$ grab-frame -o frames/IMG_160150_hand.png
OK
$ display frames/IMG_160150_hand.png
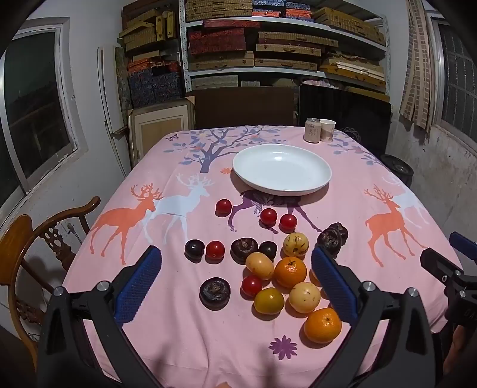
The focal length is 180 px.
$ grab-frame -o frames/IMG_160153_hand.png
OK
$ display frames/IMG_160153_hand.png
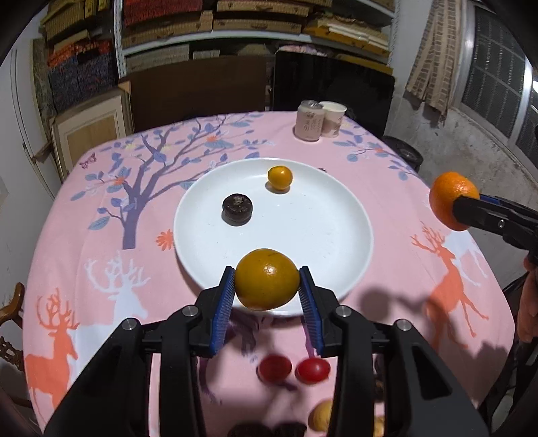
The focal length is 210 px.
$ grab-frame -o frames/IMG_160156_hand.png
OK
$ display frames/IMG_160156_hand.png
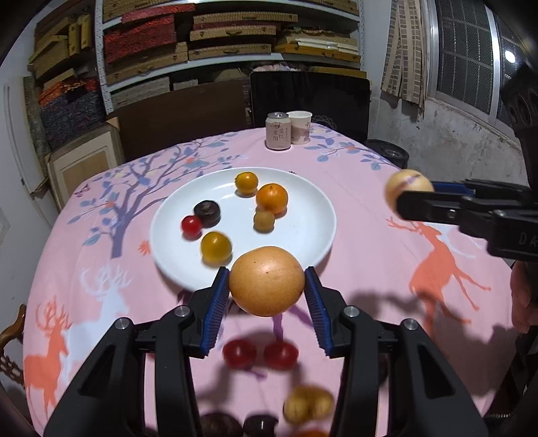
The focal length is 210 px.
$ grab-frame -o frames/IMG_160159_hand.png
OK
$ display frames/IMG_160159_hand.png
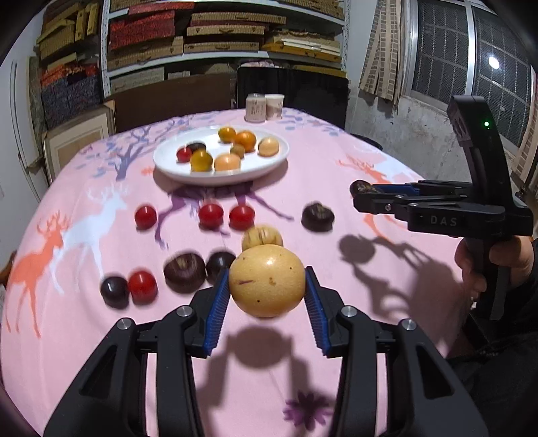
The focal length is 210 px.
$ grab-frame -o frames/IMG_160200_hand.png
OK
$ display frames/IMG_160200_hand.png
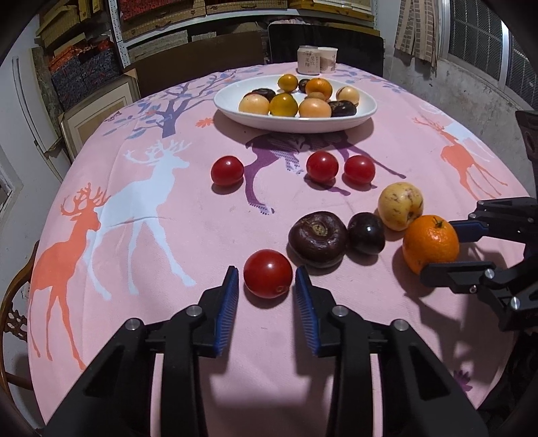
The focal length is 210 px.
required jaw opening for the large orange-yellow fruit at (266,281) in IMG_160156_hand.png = 4.2 cm
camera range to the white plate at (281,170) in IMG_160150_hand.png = 48.1 cm
